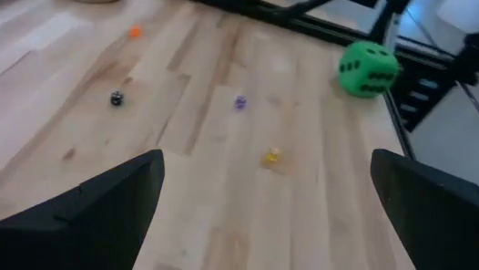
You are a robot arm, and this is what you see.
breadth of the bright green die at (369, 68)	4.1 in.
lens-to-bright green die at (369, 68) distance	20.6 in.
